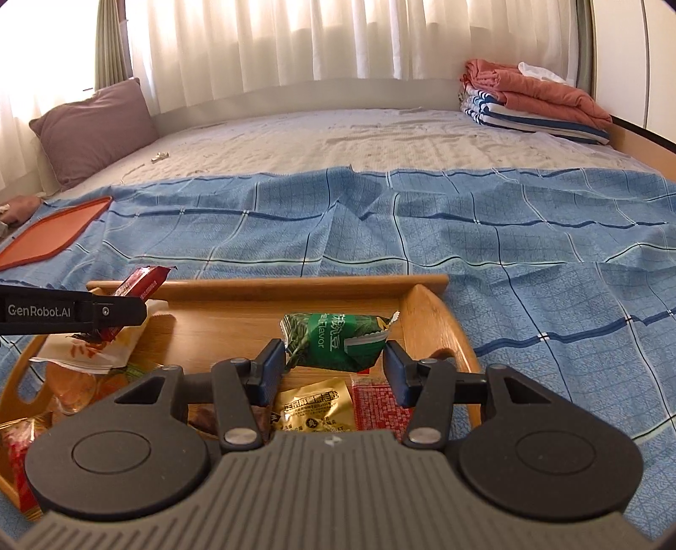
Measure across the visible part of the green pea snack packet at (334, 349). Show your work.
True span ≈ 2.5 cm
Opposite edges: (334, 370), (336, 313)
Span in pixels = √((336 - 334)² + (370 - 313)²) = 57 px
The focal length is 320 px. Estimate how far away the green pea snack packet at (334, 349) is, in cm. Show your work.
Distance = focal length × true span / span in pixels = 320 × 2.5 / 57 = 14.0 cm
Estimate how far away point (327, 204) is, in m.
0.409
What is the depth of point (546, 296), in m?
0.237
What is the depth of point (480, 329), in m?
0.222
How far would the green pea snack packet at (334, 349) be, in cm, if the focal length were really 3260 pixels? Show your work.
Distance = focal length × true span / span in pixels = 3260 × 2.5 / 57 = 143.0 cm
